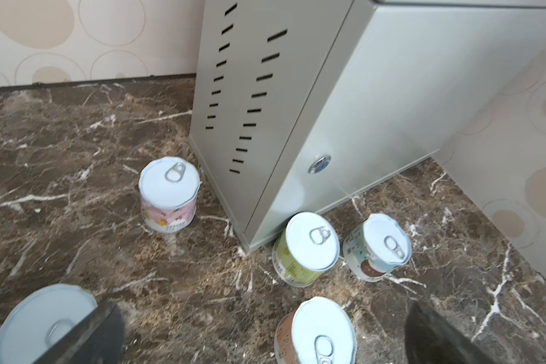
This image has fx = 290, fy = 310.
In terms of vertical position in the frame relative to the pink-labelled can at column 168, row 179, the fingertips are further down.
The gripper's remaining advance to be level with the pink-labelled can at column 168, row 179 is 25.6 centimeters.
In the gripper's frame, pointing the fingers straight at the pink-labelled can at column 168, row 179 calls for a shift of 11.7 centimeters to the left and 10.1 centimeters down.
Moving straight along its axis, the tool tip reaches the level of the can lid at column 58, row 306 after 11.4 centimeters.
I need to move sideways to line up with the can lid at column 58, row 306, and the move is 18.3 centimeters to the left.
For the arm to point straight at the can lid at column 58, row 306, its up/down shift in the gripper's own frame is 14.1 centimeters down.
